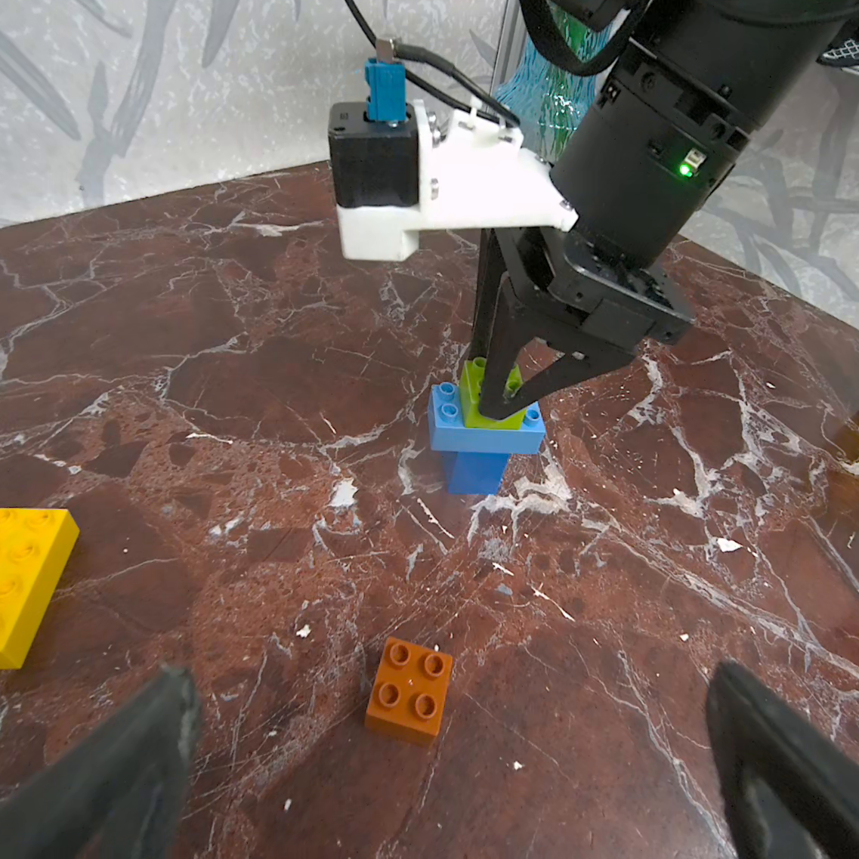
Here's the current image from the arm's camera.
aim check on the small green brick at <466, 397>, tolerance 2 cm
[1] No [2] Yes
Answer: [1]
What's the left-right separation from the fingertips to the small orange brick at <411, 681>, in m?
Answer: Left 0.018 m
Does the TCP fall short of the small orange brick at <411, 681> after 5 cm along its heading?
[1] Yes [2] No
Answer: [1]
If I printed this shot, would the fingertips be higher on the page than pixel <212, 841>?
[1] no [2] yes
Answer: [2]
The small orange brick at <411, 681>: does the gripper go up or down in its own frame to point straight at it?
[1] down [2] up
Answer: [1]
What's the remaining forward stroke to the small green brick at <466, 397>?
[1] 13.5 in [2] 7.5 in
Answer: [2]
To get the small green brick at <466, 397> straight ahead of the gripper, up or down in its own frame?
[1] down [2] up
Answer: [1]
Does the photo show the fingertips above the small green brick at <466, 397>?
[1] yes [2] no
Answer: [2]
